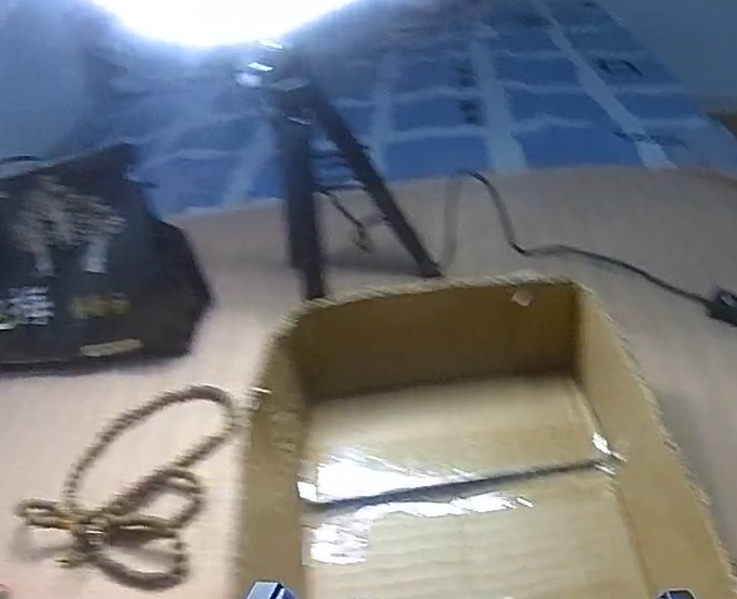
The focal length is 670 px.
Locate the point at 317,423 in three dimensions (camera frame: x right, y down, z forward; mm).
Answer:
(-29, 68, 366)

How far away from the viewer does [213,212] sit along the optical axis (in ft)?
2.128

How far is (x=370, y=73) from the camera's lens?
1.000 m

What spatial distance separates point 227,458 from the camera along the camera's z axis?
1.209 feet

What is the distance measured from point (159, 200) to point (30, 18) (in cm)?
58.5

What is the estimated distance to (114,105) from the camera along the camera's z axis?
45.78 inches

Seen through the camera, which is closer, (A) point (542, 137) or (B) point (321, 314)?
(B) point (321, 314)

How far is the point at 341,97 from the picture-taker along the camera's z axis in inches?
36.47

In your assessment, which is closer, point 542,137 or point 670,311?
point 670,311

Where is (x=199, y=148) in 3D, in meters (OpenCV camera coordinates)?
(-0.221, -0.200, 0.834)

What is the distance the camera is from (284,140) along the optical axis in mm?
400

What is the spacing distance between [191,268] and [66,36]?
0.902 m

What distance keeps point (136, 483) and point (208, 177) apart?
18.16 inches

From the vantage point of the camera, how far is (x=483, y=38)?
1.106 meters

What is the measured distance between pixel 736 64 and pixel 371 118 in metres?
1.230

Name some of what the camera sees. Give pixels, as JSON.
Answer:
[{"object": "cardboard box", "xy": [676, 446]}]

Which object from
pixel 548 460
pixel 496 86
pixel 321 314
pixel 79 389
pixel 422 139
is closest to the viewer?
pixel 548 460

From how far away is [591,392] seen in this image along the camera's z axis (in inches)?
13.28
